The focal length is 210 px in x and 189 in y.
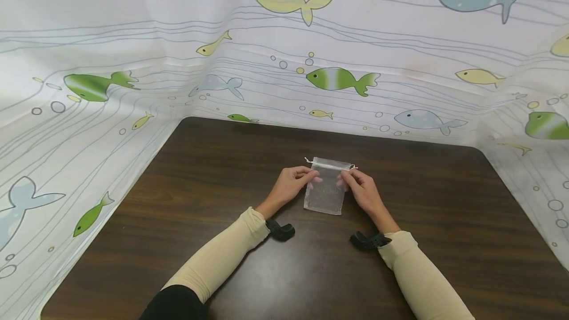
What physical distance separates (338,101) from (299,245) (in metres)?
0.42

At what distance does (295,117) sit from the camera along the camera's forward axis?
25.07 inches

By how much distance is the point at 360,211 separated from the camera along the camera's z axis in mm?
509

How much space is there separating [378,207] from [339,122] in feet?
0.97

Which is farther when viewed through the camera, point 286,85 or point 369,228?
point 286,85

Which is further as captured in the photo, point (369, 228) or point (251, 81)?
point (251, 81)

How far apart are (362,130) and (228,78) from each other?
1.391ft

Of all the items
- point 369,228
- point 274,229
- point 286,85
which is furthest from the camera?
point 286,85

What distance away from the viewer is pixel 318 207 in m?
0.50

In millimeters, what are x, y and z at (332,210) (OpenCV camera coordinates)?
(105, 136, 496)

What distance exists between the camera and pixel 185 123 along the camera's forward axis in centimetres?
68.5

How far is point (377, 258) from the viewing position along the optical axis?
1.452ft

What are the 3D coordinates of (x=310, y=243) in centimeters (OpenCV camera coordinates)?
(4.9, 20.4, 45.0)

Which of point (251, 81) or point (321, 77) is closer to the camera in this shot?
point (321, 77)

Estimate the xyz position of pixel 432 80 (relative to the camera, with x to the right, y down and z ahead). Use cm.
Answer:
(32.8, -20.1, 47.0)

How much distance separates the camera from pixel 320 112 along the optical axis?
603mm

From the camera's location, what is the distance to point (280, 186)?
466 millimetres

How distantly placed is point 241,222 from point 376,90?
1.563ft

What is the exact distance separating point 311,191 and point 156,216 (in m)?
0.36

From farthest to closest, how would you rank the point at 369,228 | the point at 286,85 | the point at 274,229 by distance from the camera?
the point at 286,85
the point at 369,228
the point at 274,229

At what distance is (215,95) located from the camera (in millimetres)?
614

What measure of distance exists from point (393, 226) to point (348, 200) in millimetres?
119

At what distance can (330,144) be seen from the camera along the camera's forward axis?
691 millimetres
